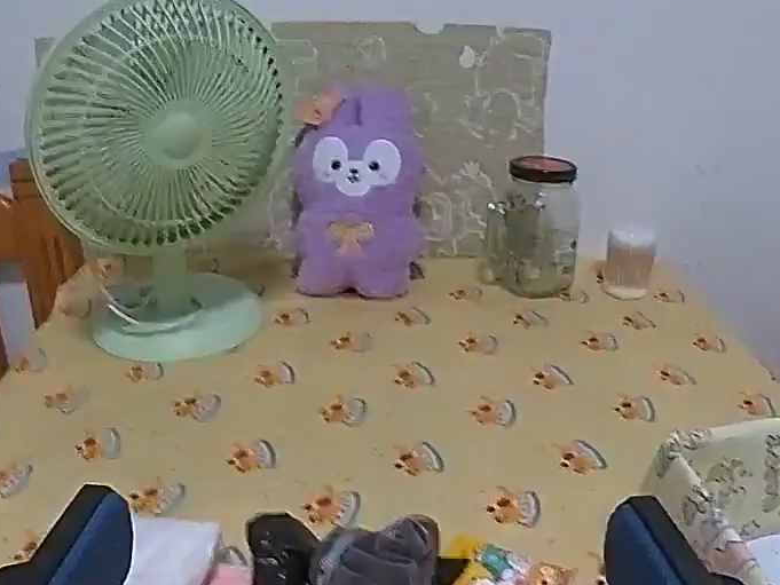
Moving sideways at a steady speed, the green fan would exit the picture quickest by heading which way, left or right? Answer: Left
If the gripper were directly over the fuzzy purple plush rabbit but should be over the green fan, which way should it shift to correct the error, left or right? Answer: Left
With equal real widths, which would appear narrower in the image: the fuzzy purple plush rabbit or the green fan? Answer: The fuzzy purple plush rabbit
With depth measured from the camera, does `depth(the green fan) < depth(the fuzzy purple plush rabbit)` hold? Answer: Yes
